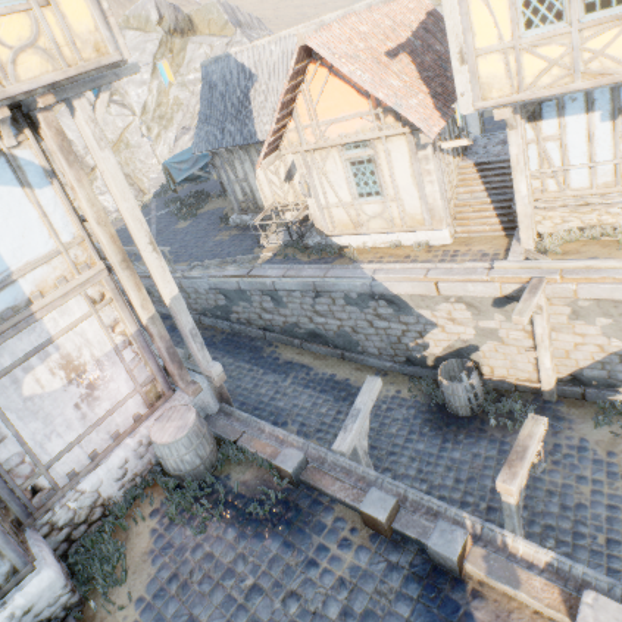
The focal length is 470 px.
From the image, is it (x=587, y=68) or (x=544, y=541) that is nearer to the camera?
(x=587, y=68)

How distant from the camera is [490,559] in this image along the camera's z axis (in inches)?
253

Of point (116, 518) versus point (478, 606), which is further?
point (116, 518)

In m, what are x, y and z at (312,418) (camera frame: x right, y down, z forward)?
(-0.04, 2.85, 13.52)

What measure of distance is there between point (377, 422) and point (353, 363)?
7.59 feet

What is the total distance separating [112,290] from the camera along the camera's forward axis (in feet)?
26.5

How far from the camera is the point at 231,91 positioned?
1700 centimetres

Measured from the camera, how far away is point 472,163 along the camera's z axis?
45.1 feet

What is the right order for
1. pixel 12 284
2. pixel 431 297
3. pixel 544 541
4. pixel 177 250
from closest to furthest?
pixel 12 284, pixel 544 541, pixel 431 297, pixel 177 250

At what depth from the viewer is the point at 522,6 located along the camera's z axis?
7.74m

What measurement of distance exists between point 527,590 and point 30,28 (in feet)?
31.3

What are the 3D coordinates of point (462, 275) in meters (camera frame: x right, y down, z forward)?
(3.54, -0.93, 11.56)

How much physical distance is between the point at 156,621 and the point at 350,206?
1073cm

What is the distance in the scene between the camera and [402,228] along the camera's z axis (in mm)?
13638

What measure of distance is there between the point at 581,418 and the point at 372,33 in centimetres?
1093

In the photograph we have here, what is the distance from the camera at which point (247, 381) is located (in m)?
14.9

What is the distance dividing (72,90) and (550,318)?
35.4 feet

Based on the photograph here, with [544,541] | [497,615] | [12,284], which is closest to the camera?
[497,615]

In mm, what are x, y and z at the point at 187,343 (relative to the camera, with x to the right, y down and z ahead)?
(-2555, 605, 9562)

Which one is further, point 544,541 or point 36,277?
point 544,541

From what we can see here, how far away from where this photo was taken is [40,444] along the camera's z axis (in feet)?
25.1

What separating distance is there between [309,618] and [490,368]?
27.0 ft

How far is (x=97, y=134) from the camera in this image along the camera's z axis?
7.22 m
